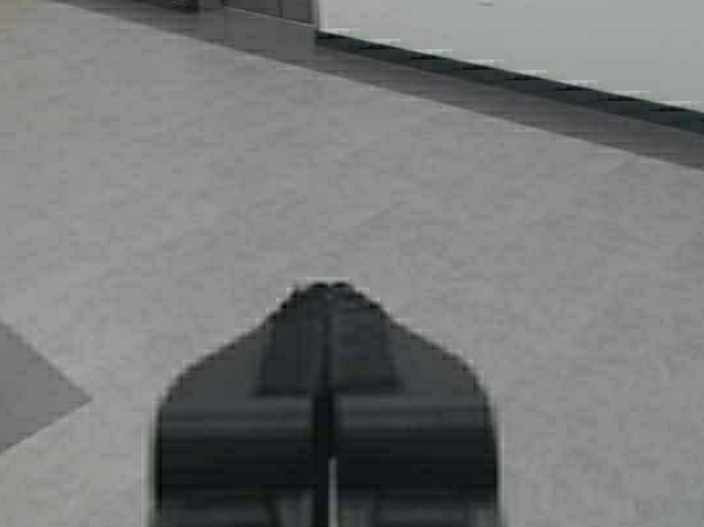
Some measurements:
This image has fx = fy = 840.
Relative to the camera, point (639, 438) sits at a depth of 173 centimeters.
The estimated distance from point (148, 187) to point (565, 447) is 177 centimeters.
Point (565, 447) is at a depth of 172 centimeters.
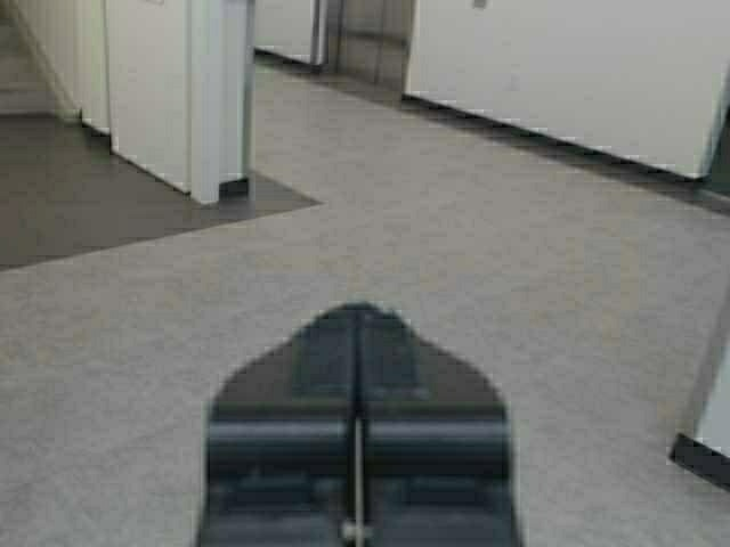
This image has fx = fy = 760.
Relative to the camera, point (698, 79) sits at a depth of 463 centimeters.
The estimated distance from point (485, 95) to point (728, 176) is 185 centimeters.
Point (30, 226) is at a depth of 307 centimeters.
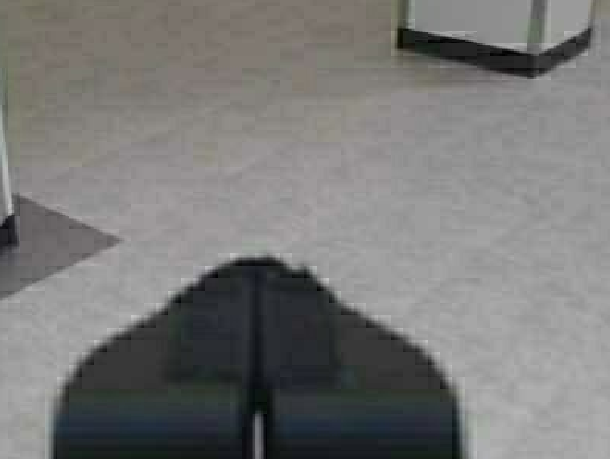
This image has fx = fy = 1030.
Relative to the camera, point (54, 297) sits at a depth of 238 centimeters.
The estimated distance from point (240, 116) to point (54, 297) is 130 centimeters.
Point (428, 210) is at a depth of 285 centimeters.
